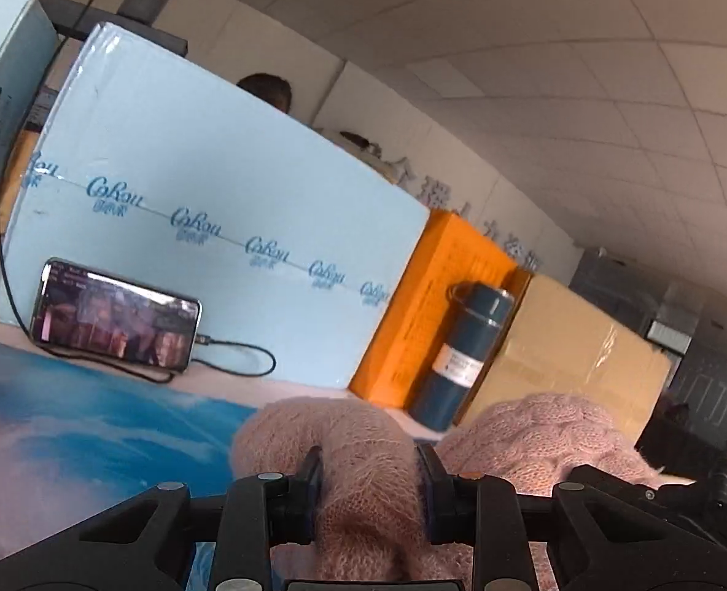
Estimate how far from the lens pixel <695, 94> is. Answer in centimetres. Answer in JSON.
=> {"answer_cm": 195.4}
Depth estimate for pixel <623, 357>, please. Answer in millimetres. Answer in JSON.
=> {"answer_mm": 757}
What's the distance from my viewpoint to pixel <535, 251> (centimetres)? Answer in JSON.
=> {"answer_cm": 584.6}
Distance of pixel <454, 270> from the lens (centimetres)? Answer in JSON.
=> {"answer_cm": 65.6}
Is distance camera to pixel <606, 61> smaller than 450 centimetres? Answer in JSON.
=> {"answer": true}
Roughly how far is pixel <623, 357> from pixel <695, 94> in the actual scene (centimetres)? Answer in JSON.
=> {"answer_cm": 228.1}
